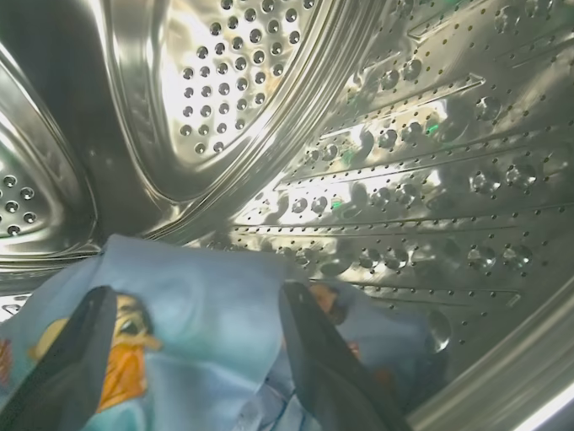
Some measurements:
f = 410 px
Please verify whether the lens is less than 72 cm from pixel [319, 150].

Yes.

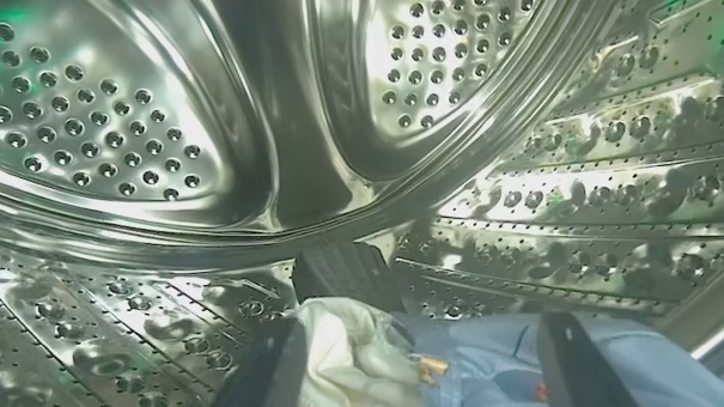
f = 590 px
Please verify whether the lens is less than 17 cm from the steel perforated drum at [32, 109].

No.

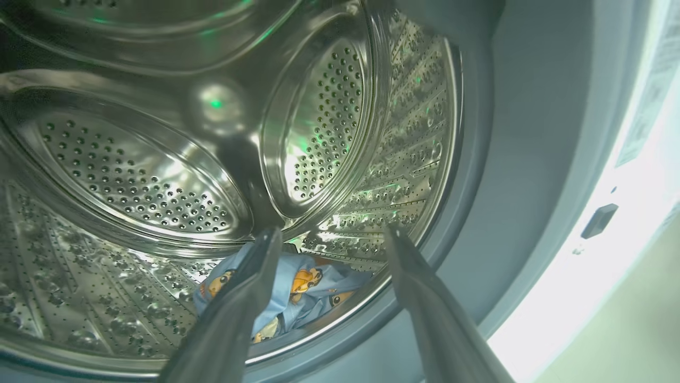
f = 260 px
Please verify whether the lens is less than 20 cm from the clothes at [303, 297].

No.

